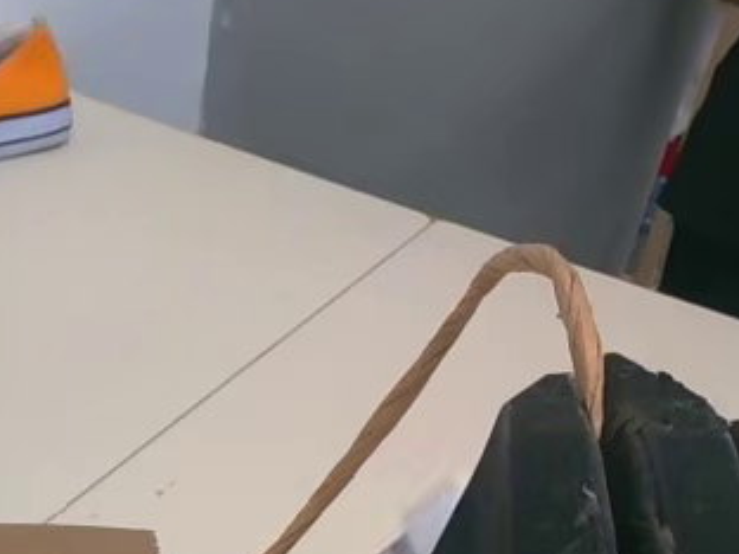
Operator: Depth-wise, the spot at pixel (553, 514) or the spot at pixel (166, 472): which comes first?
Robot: The spot at pixel (553, 514).
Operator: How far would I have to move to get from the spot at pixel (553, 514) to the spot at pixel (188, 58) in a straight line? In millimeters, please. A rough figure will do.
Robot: 978mm.
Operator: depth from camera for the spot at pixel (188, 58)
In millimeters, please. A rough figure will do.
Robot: 994mm.
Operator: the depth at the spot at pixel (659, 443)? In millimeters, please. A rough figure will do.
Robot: 71mm.
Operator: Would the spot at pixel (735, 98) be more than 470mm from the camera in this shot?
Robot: Yep.
